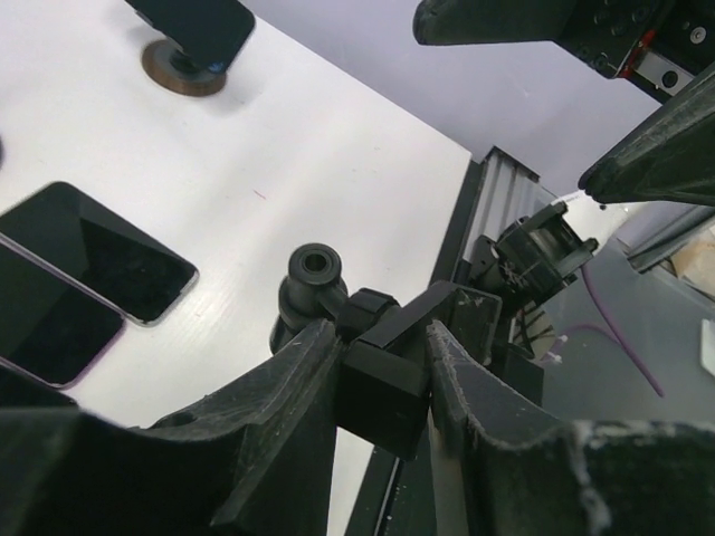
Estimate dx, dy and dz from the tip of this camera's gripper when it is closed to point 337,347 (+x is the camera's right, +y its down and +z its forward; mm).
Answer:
(-13, 2, -25)

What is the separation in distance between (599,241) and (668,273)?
1.514 ft

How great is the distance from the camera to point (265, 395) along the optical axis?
0.086m

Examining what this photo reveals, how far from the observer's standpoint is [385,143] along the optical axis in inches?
26.43

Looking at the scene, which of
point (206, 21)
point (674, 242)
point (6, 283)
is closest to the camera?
point (6, 283)

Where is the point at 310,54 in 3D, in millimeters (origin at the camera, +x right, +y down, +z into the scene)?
(-67, -312, 715)

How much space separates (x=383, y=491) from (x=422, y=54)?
2.419 feet

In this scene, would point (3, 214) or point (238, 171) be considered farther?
point (238, 171)

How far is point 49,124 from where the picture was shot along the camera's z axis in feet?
1.568

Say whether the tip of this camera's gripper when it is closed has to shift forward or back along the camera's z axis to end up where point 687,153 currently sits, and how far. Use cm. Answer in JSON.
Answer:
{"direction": "back", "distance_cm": 2.4}

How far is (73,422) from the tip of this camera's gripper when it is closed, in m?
0.117

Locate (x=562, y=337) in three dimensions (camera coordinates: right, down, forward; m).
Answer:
(0.257, 0.087, 0.586)

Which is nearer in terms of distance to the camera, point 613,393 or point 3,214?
point 3,214

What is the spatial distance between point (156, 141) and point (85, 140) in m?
0.063

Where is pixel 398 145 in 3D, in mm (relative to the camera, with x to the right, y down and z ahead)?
(59, -171, 678)

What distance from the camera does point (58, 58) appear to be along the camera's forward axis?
0.525 m

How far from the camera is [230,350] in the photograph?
0.424 m

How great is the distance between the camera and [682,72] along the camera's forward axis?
0.570ft

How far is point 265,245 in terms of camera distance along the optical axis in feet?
1.634

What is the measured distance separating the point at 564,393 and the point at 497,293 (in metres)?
0.149

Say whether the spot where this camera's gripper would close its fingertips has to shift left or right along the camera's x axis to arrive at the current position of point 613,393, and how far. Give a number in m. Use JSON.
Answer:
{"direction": "right", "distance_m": 0.313}

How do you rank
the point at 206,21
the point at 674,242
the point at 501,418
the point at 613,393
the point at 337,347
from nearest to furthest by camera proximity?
the point at 501,418 < the point at 337,347 < the point at 206,21 < the point at 613,393 < the point at 674,242

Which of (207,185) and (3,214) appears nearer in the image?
(3,214)

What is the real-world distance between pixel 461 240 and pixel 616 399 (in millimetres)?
275

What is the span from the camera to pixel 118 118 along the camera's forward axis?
0.513m

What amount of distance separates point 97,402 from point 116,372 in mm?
25

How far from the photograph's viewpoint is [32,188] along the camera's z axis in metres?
0.436
